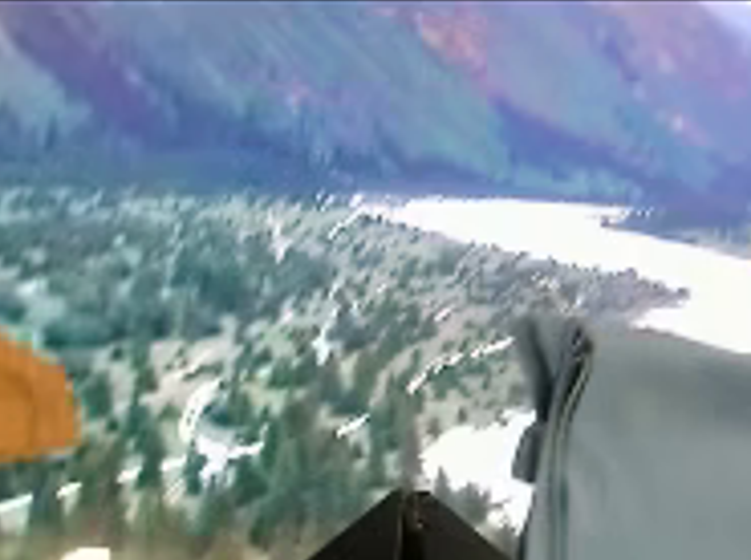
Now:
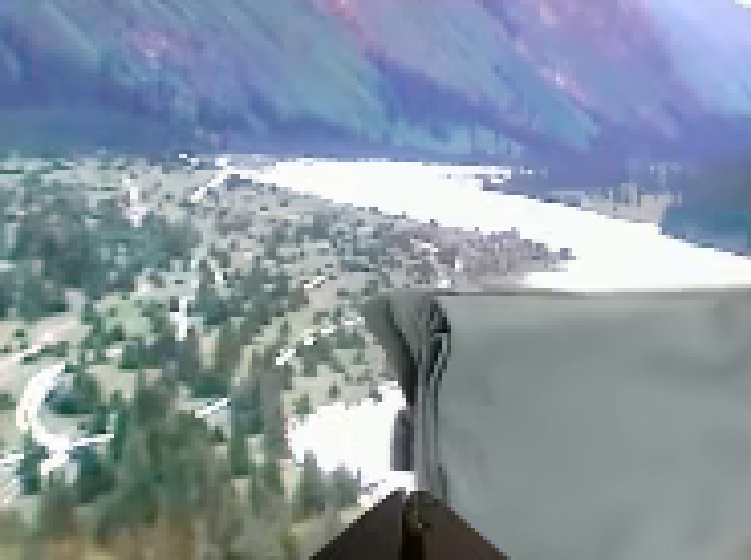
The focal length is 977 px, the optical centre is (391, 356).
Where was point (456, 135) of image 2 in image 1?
[575, 176]
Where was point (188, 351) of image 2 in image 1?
[330, 373]
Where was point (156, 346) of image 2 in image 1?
[300, 368]
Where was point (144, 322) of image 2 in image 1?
[289, 346]
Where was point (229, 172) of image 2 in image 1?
[362, 210]
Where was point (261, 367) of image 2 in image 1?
[396, 390]
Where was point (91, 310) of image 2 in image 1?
[242, 334]
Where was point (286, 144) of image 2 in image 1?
[414, 184]
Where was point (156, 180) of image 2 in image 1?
[296, 217]
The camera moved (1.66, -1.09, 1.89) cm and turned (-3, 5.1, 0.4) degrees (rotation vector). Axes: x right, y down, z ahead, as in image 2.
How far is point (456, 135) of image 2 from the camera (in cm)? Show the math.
In image 1: (575, 176)
Lens distortion: small
With the camera's turn undone = (575, 176) rotated by (3, -5.1, -0.4) degrees = (486, 124)
Parallax in x = 486 - 456 = 30 px
Pixels from centre = 486 - 391 = 95 px
Depth = (focal length * move right - pixels from centre * move ahead) / parallax = (977 * 1.66 - 95 * 1.89) / 30 = (1621.82 - 179.55) / 30 = 1442.27 / 30 = 48.1 cm
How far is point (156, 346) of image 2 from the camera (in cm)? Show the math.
In image 1: (300, 368)
Lens distortion: small
With the camera's turn undone = (300, 368) rotated by (3, -5.1, -0.4) degrees = (211, 318)
Parallax in x = 211 - 156 = 55 px
Pixels from centre = 211 - 391 = -180 px
Depth = (focal length * move right - pixels from centre * move ahead) / parallax = (977 * 1.66 - (-180) * 1.89) / 55 = (1621.82 - (-340.2)) / 55 = 1962.02 / 55 = 35.7 cm
